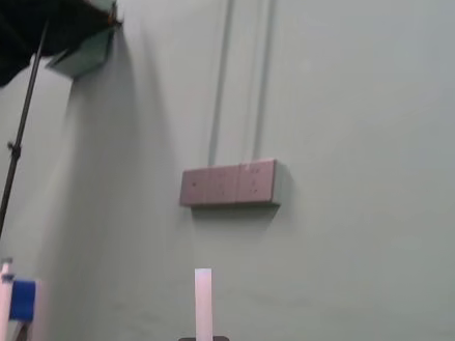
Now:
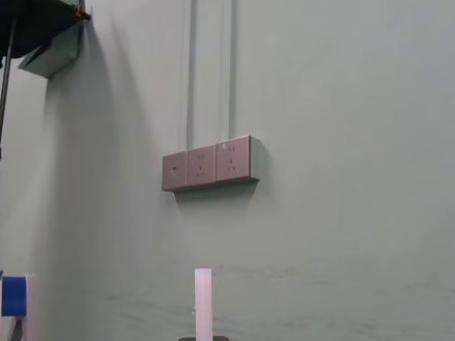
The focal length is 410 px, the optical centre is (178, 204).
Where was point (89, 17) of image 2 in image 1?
[120, 23]
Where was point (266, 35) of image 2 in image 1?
[300, 59]
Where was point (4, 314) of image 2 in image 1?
[11, 318]
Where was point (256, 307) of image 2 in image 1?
[266, 335]
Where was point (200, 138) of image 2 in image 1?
[223, 156]
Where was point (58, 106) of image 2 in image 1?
[81, 108]
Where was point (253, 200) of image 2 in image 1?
[272, 225]
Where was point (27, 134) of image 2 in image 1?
[47, 133]
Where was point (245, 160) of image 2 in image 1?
[267, 183]
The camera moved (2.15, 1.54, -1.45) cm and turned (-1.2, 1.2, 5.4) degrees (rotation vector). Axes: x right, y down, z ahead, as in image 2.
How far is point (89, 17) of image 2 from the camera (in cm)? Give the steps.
Match in image 1: (120, 23)
Lens distortion: small
With the camera's turn undone = (120, 23) rotated by (1.2, -1.2, -5.4) degrees = (93, 19)
Disparity in x = 93 - 89 = 4 px, too small to triangulate
Depth by eye ≈ 152.5 cm
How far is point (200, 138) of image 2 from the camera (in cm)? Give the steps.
Match in image 1: (223, 156)
Lens distortion: small
With the camera's turn undone = (223, 156) rotated by (1.2, -1.2, -5.4) degrees = (209, 144)
Disparity in x = 209 - 200 = 9 px, too small to triangulate
Depth by eye ≈ 99.8 cm
